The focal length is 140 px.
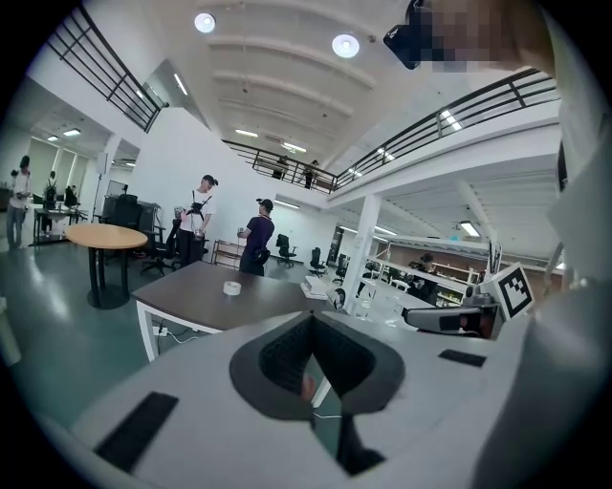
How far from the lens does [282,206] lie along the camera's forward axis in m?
5.71

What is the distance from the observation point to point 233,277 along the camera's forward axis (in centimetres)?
111.1

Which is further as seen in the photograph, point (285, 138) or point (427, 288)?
point (285, 138)

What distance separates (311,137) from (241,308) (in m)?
7.76

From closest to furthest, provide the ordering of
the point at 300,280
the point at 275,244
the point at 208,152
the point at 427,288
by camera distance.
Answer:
the point at 427,288 → the point at 208,152 → the point at 300,280 → the point at 275,244

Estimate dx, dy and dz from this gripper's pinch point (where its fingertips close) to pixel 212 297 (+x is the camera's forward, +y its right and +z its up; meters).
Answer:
(0.621, -0.572, -0.269)

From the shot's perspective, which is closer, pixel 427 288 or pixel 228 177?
pixel 427 288

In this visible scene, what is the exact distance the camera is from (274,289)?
3.742 ft

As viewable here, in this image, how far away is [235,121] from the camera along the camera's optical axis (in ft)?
18.28

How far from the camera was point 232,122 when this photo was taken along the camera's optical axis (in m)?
5.67

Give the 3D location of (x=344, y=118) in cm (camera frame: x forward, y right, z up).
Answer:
(452.5, 140.0, 484.6)

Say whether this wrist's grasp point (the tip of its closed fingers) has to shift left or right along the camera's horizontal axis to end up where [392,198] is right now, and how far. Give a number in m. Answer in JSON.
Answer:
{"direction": "right", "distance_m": 2.009}

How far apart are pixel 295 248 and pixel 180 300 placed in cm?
530.1

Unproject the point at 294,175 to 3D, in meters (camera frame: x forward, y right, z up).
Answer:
(4.846, -0.522, 2.412)

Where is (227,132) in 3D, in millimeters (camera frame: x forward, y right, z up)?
(6064, -4406, 5997)

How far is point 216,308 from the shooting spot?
0.65 m

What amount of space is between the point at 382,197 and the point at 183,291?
10.751 feet

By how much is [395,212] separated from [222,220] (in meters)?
4.23

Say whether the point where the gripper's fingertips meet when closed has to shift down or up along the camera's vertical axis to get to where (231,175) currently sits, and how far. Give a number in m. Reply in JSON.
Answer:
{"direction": "up", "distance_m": 1.562}

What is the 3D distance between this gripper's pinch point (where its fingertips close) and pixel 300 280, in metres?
4.31

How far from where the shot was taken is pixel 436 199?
2340 millimetres

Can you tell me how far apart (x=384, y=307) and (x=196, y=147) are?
5549 mm

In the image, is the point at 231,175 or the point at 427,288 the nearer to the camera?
the point at 427,288

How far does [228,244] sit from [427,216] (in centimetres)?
515.1

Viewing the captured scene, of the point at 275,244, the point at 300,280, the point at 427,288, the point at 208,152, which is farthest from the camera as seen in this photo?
the point at 275,244

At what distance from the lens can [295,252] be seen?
6.06 meters

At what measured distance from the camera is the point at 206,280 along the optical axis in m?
0.89
